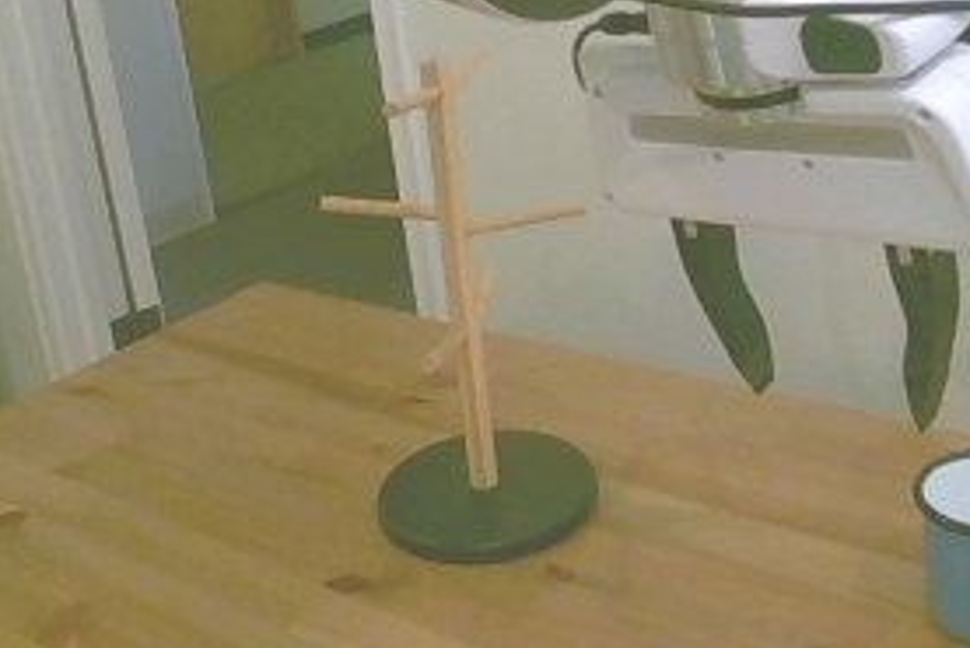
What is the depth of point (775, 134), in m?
0.575
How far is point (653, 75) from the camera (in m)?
0.604
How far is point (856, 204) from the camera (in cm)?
55.8
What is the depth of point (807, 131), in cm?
56.3
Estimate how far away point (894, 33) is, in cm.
49.6
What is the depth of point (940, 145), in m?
0.518
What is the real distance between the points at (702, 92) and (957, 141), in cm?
11.0
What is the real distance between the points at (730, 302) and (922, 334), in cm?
9.7
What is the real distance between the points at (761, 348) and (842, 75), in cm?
17.9
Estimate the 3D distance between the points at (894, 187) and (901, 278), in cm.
4.8
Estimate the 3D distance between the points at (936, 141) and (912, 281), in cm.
7.5
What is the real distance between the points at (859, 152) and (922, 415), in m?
0.129
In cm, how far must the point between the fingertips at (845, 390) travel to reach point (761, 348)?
4.3
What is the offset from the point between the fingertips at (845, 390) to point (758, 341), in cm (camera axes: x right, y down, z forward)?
-3.6, -2.0, 1.9
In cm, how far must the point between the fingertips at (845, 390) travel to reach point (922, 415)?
4.6
